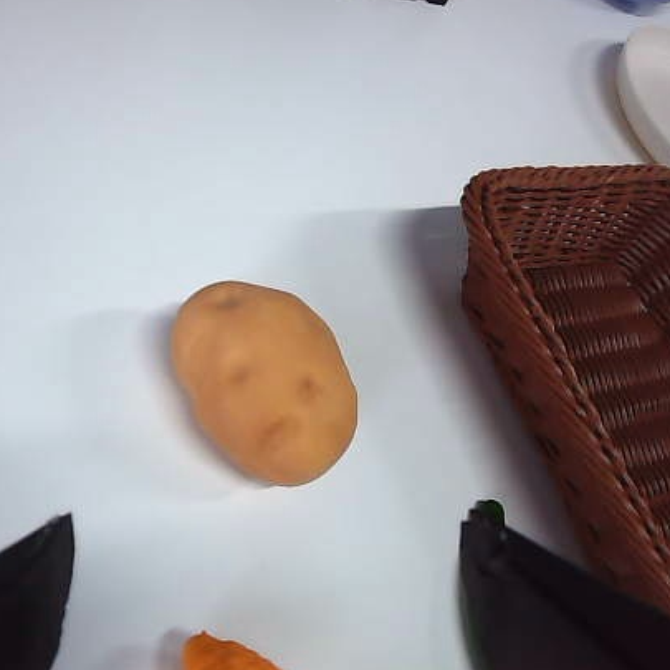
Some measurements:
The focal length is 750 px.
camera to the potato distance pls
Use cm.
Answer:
29.1 cm
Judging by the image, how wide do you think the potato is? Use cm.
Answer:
6.8 cm
